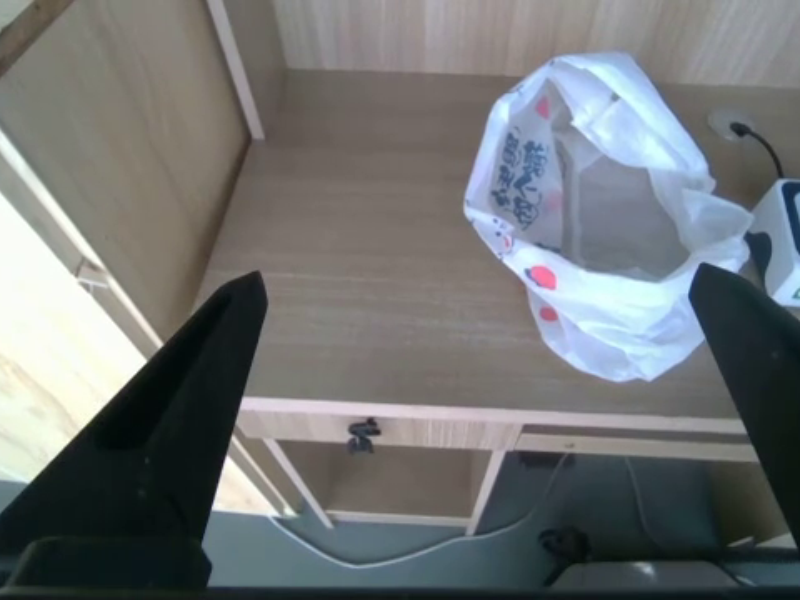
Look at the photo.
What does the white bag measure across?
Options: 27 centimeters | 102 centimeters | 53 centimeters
27 centimeters
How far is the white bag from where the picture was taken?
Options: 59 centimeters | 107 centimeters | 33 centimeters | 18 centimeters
59 centimeters
